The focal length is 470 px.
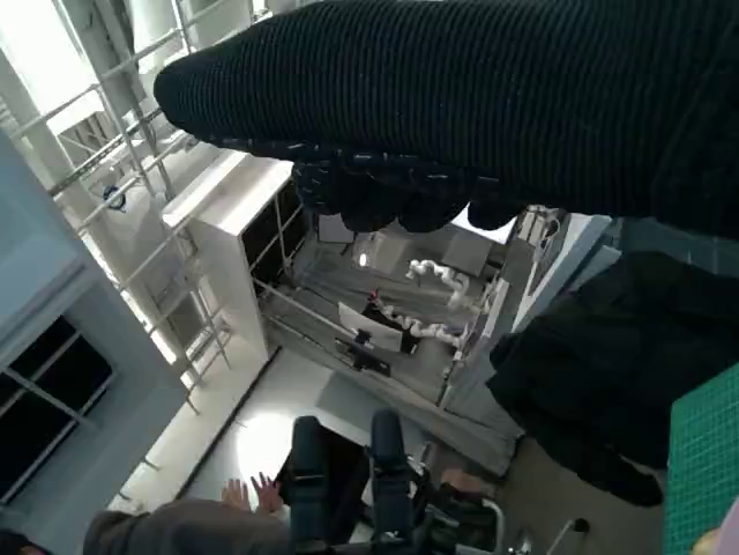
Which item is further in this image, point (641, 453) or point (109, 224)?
point (109, 224)

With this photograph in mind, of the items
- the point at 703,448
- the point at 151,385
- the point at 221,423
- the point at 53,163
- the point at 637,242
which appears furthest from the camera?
the point at 221,423

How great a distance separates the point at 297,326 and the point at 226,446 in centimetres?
141.2

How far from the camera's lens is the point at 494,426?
471.6 cm

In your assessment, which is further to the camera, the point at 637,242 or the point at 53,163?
the point at 53,163

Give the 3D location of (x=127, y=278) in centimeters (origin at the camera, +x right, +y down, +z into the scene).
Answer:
(-163.0, 1.2, 313.4)

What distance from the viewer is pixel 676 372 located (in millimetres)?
1105

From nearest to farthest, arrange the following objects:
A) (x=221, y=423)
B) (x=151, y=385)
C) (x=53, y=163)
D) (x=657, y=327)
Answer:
(x=657, y=327) < (x=53, y=163) < (x=151, y=385) < (x=221, y=423)

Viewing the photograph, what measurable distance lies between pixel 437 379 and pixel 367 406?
795 mm

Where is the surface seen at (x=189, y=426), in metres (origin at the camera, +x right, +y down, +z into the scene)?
(-1.825, 1.532, 4.738)

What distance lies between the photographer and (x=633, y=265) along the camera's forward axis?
4.309ft

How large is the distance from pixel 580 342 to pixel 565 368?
112mm

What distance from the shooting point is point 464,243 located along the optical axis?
14.721 feet

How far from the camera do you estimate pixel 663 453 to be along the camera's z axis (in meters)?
1.308

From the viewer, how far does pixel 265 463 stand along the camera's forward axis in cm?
461.5

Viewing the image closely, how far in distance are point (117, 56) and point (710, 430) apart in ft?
9.019

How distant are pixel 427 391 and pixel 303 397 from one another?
4.370 ft

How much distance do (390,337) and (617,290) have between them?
311.1 centimetres

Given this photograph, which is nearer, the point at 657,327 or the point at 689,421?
the point at 689,421

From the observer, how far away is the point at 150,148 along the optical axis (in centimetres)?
288.0

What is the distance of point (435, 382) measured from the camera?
4983mm

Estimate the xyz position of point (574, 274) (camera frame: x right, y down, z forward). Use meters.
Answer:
(0.707, -0.006, 1.588)

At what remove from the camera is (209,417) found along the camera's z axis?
15.712ft
